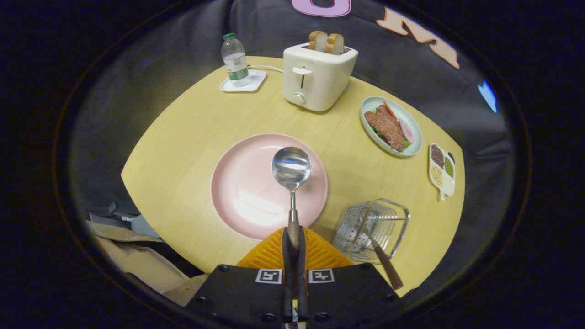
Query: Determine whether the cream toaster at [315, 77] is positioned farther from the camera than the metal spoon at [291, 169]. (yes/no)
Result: yes
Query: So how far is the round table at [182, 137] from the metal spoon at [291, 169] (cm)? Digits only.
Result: 35.5
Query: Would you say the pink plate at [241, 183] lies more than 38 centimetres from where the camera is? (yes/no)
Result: no
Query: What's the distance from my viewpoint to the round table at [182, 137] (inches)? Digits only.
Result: 12.4
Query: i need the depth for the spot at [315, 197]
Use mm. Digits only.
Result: 257
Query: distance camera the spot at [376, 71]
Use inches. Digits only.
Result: 15.6
